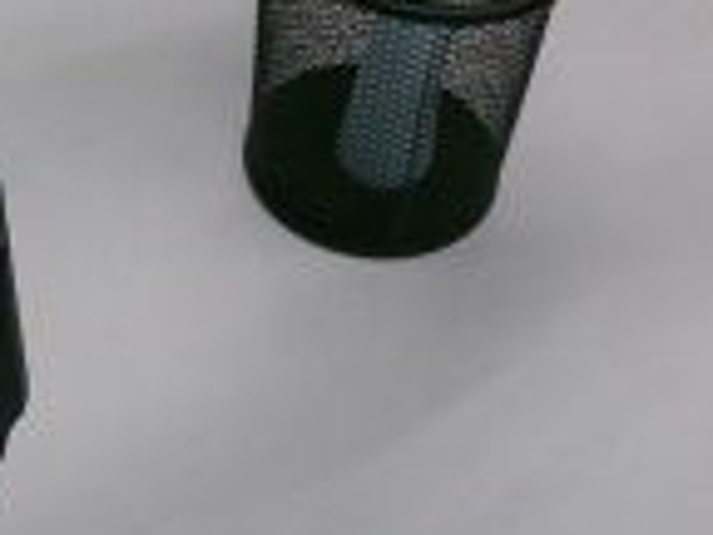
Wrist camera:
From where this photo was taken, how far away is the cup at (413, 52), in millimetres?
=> roughly 265 mm
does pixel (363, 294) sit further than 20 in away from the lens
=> no
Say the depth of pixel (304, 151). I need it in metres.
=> roughly 0.305 m
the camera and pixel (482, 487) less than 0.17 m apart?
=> no
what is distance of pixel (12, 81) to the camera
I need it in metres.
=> roughly 0.358 m
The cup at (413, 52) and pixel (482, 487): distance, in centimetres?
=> roughly 11.5 cm
